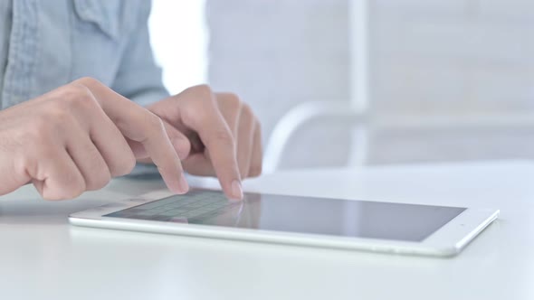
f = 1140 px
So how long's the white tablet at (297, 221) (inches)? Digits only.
9.5

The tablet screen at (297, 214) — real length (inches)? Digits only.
8.4

